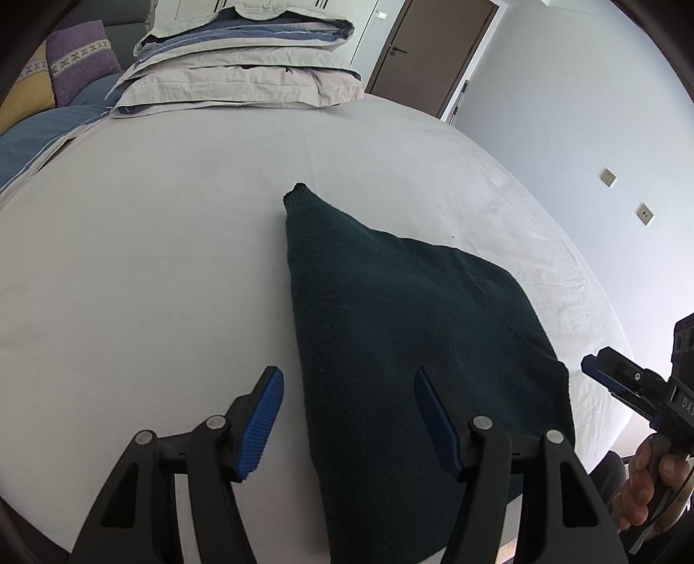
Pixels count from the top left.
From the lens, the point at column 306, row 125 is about nineteen inches away.
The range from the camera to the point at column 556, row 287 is sixteen inches.
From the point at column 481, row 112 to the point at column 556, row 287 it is ninety-five inches.
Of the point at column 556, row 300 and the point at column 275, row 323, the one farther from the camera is the point at column 556, row 300.
